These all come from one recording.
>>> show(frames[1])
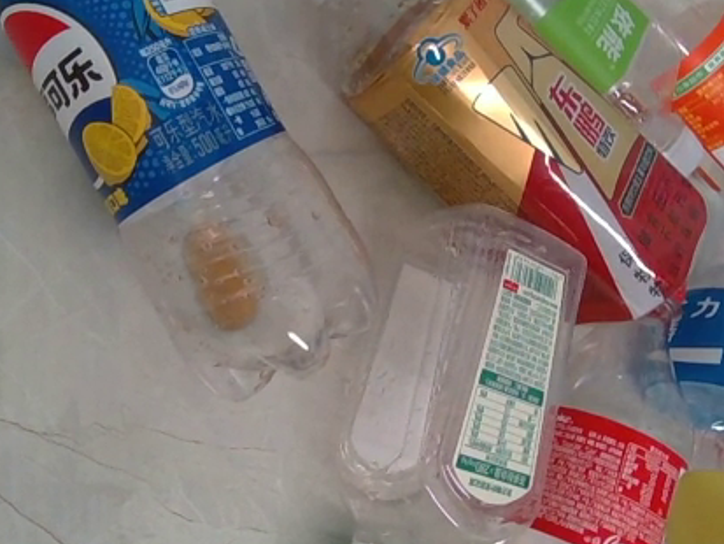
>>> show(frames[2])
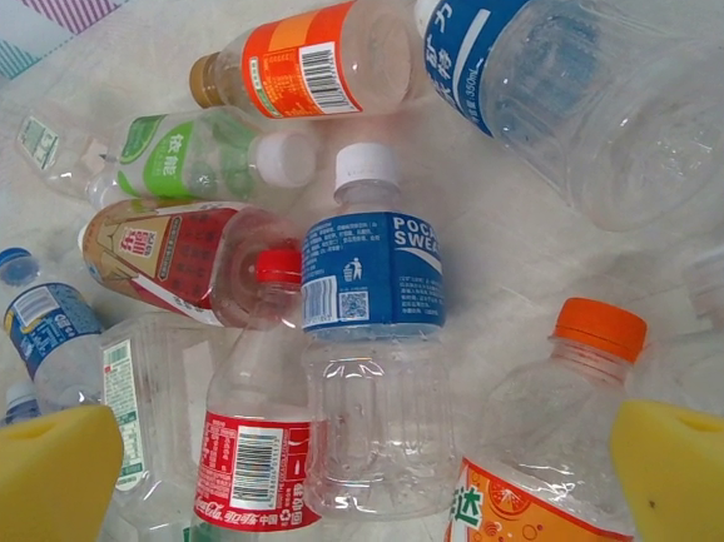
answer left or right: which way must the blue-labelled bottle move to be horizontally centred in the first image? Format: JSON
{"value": "right"}
